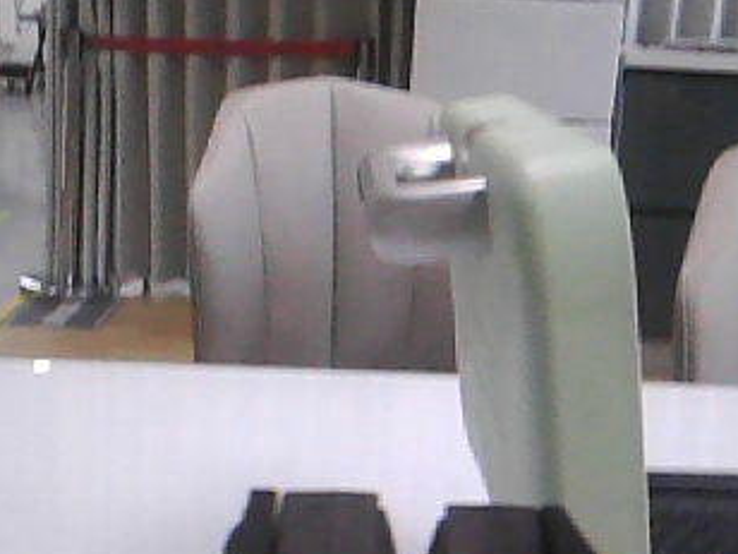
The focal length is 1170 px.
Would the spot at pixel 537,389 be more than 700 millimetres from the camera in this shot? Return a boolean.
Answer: false
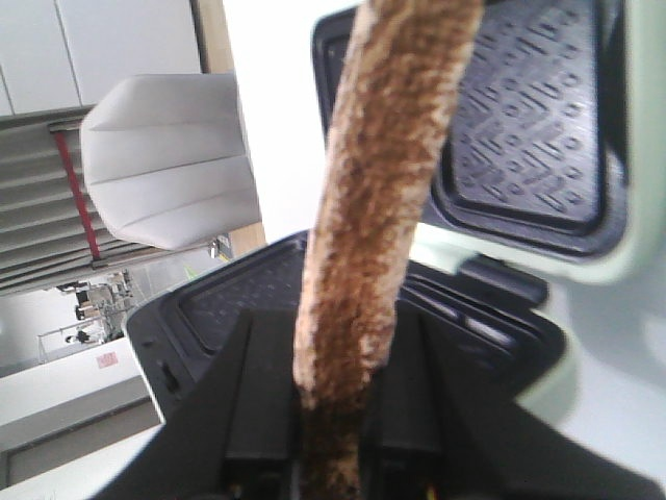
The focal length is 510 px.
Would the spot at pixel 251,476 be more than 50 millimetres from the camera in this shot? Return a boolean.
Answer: true
